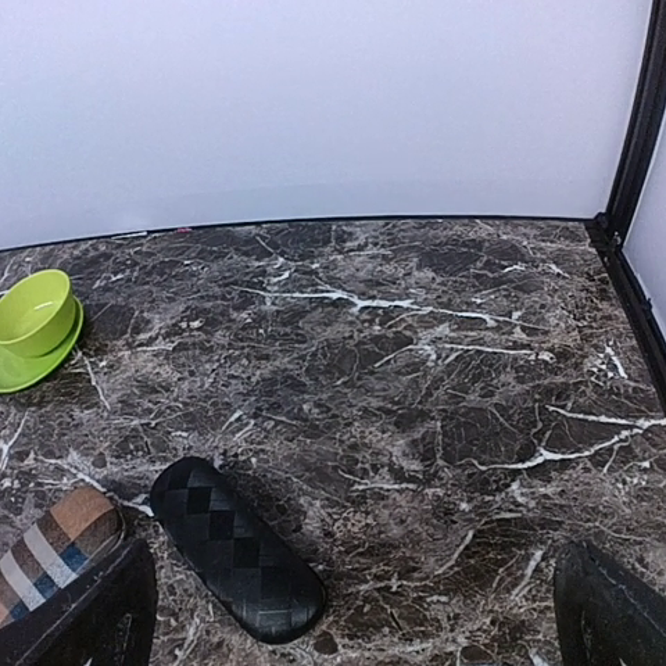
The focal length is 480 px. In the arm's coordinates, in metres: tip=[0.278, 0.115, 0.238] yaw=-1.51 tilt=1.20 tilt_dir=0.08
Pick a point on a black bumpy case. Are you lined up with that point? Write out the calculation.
Black bumpy case: at (272, 593)
Going straight down, the gripper lands at: (375, 654)
Offset right in the image ~ -0.062 m
Offset up in the image ~ 0.036 m
Image right, in the arm's axes = (cos(yaw), sin(yaw)) = (cos(-1.51), sin(-1.51)) = (0.061, -0.998)
Image up, in the arm's axes = (-sin(yaw), cos(yaw)) = (0.998, 0.061)
Move = offset right * image right + offset up * image up = -0.062 * (0.061, -0.998) + 0.036 * (0.998, 0.061) = (0.032, 0.064) m
New position = tip + move = (0.278, 0.115) + (0.032, 0.064) = (0.310, 0.179) m
Distance to move = sqrt(0.032**2 + 0.064**2) = 0.072 m
Lined up (within 0.02 m)? 0.072 >= 0.02, so no
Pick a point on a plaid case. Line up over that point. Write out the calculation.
Plaid case: at (81, 527)
Going straight down, the gripper lands at: (375, 654)
Offset right in the image ~ -0.213 m
Offset up in the image ~ 0.069 m
Image right, in the arm's axes = (cos(yaw), sin(yaw)) = (cos(-1.51), sin(-1.51)) = (0.061, -0.998)
Image up, in the arm's axes = (-sin(yaw), cos(yaw)) = (0.998, 0.061)
Move = offset right * image right + offset up * image up = -0.213 * (0.061, -0.998) + 0.069 * (0.998, 0.061) = (0.056, 0.217) m
New position = tip + move = (0.278, 0.115) + (0.056, 0.217) = (0.334, 0.332) m
Distance to move = sqrt(0.056**2 + 0.217**2) = 0.224 m
Lined up to begin with (within 0.02 m)? 0.224 >= 0.02, so no
